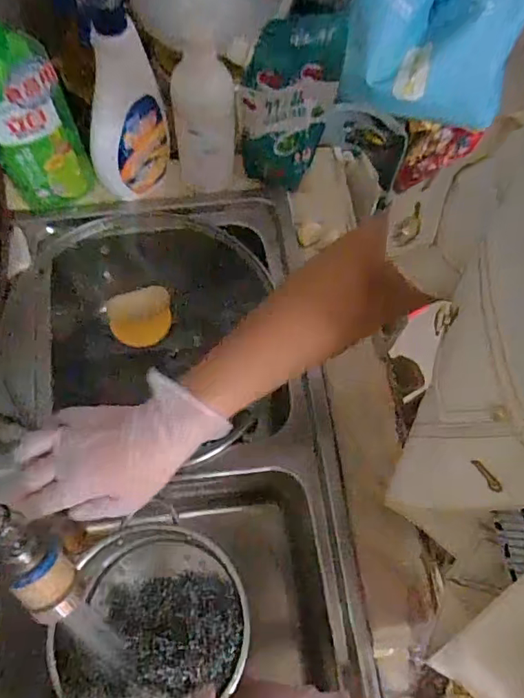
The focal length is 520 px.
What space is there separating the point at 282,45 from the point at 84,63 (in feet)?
0.65

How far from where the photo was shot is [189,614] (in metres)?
0.42

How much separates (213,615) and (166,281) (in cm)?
39.1

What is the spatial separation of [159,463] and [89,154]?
15.56 inches

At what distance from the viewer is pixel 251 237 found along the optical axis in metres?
0.66

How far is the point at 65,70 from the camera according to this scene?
1.674 ft

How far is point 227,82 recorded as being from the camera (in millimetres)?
563

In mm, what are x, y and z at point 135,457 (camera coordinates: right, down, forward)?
(-97, 84, 389)

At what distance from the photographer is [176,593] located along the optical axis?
1.427 ft

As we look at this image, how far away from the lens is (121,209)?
649 millimetres

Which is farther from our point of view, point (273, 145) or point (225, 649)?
point (273, 145)

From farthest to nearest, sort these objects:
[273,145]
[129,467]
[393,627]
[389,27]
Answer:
1. [389,27]
2. [273,145]
3. [393,627]
4. [129,467]

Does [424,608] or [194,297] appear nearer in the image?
[424,608]

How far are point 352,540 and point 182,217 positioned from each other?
0.43 metres

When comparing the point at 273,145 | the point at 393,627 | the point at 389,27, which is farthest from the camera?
the point at 389,27

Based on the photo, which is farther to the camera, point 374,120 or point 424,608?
point 374,120

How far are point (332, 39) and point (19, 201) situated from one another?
0.41 m

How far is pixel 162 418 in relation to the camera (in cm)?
39.0

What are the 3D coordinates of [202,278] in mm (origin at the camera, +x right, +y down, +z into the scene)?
(-75, -86, 652)

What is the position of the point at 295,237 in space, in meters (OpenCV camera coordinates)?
(0.042, -0.137, 0.655)

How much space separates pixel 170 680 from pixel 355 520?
0.24m

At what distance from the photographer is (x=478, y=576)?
35.4cm

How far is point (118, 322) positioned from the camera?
0.54 m
